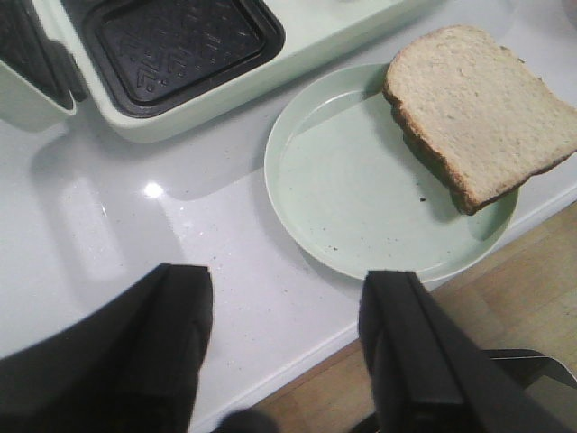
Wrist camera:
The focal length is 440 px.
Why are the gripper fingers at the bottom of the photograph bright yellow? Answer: They are not yellow; they are black.
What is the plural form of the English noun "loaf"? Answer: Loaves.
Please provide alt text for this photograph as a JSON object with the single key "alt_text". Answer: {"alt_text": "Sliced bread on a pale green plate at the edge of a white table, with dark gripper fingers in the foreground."}
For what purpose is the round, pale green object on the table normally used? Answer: Holding or serving food.
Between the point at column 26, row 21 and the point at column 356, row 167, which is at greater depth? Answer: I think the point at column 356, row 167.
